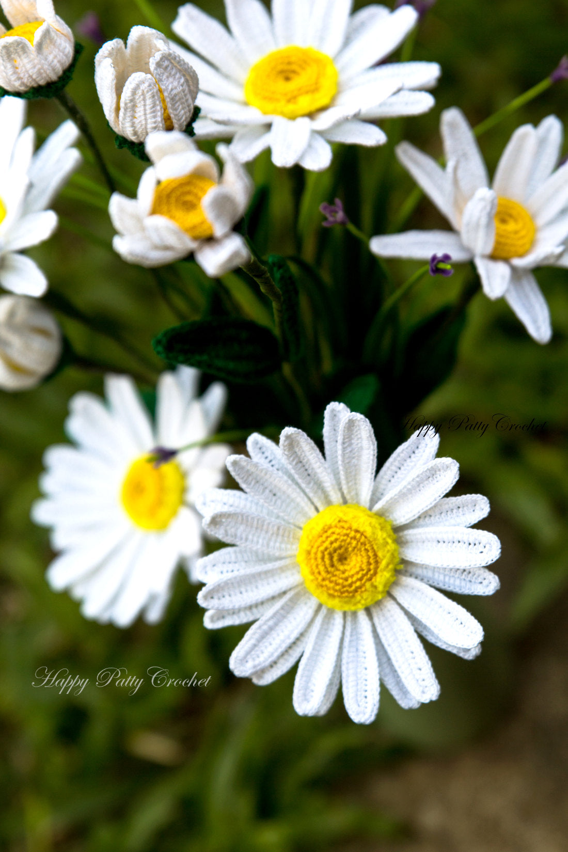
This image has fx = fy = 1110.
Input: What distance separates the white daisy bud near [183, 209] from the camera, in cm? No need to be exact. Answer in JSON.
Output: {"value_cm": 29}
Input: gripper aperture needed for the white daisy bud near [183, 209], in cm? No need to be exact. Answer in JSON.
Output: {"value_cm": 4}
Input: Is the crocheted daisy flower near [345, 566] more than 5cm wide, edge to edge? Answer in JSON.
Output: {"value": true}
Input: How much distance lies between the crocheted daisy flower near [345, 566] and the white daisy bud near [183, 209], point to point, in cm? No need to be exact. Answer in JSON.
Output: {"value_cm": 11}
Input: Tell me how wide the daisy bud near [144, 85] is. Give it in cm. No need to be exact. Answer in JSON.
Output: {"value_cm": 3}
